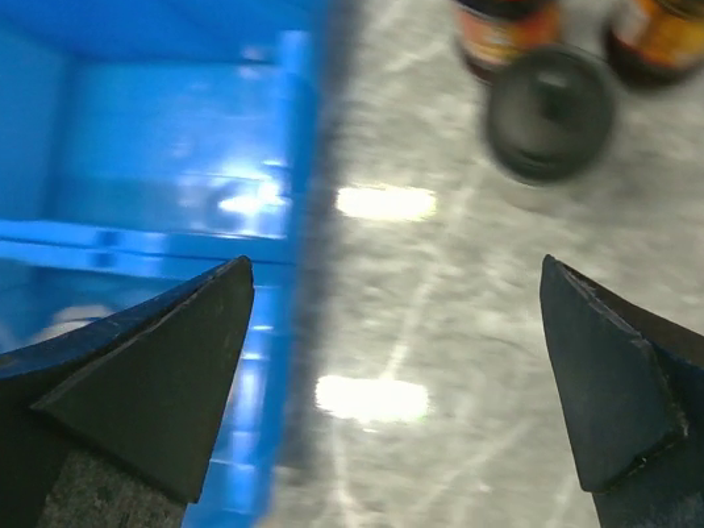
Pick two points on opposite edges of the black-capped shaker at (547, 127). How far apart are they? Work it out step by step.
True size ≈ 5.4 cm
Endpoints: (483, 127), (612, 127)
Size in the image = 612 − 483 = 129 px
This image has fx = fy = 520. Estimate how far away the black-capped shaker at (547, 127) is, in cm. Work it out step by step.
Depth = focal length × true size ÷ size in the image = 520 × 5.4 ÷ 129 = 21.8 cm
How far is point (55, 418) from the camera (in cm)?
7.1
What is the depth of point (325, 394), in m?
0.340
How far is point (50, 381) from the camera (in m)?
0.071
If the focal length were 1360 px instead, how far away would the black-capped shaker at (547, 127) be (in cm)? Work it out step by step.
Depth = focal length × true size ÷ size in the image = 1360 × 5.4 ÷ 129 = 56.9 cm
